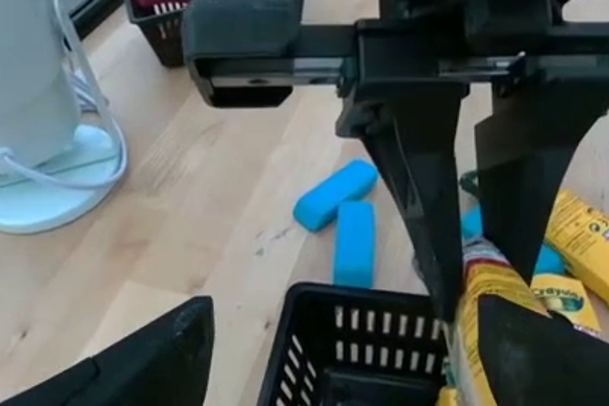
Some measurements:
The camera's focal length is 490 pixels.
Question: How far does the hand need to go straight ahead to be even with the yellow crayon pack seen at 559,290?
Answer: Roughly 12.0 cm ahead of the tips.

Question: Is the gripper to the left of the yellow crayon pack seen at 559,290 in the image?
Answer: yes

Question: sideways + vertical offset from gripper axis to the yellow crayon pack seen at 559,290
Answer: It's 12.0 cm right and 5.7 cm down in the gripper's frame.

